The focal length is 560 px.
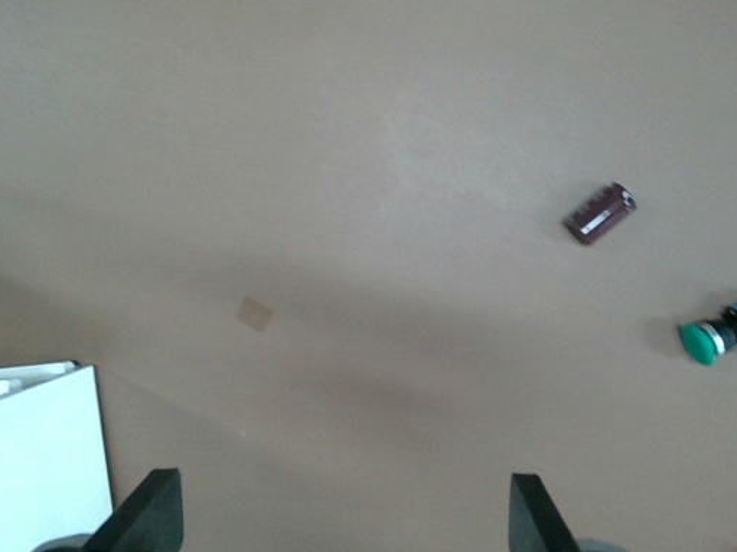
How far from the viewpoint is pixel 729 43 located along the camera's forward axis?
456 mm

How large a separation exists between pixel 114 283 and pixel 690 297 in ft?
1.726

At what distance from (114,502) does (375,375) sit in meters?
0.293

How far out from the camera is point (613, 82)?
0.469 metres

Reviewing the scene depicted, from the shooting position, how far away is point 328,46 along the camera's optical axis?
19.39 inches

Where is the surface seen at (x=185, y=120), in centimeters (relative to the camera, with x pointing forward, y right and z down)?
(51.3, -16.6, -14.1)

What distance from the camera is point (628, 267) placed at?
48.2 cm

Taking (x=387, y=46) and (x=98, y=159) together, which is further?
(x=98, y=159)

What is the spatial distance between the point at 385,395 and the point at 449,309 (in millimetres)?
100

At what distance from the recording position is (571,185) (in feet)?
1.578

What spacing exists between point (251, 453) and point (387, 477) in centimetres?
13.2

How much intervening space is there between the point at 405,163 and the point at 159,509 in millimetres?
400

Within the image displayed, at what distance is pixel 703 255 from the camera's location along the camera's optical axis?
1.556 ft

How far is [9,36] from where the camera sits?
0.523 meters

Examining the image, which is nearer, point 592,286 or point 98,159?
point 592,286

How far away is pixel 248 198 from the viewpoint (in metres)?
0.513

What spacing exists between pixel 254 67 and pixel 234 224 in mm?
141

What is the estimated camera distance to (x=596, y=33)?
1.532ft

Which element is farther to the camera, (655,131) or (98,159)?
(98,159)

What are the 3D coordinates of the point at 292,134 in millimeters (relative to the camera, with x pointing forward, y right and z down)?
(503, -68, -126)

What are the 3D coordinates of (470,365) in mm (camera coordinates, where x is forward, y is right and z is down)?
(505, 93, 82)

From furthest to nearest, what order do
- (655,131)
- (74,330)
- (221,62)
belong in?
(74,330) > (221,62) > (655,131)

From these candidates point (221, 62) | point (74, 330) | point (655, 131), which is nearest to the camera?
point (655, 131)
